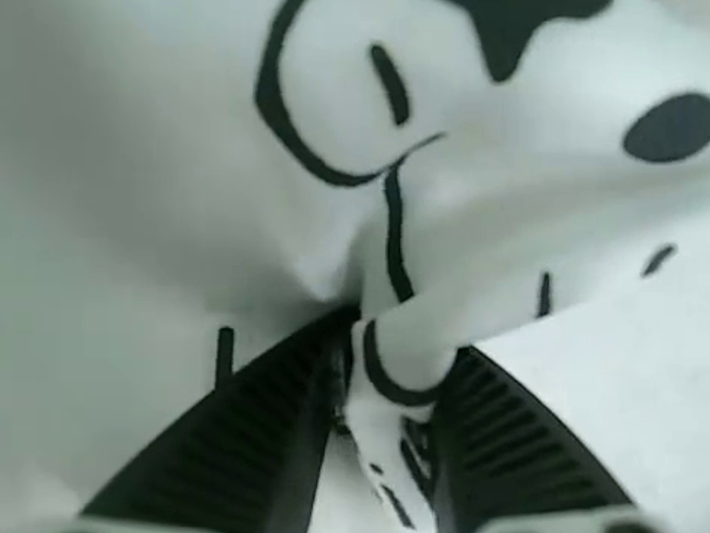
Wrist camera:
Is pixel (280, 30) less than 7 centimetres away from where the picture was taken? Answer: nope
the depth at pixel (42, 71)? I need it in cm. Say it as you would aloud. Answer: ten centimetres
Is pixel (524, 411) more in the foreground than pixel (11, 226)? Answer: yep
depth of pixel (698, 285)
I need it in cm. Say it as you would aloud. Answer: eleven centimetres
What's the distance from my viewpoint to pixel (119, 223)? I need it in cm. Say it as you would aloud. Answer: twelve centimetres
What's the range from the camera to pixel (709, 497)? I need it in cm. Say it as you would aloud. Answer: fourteen centimetres
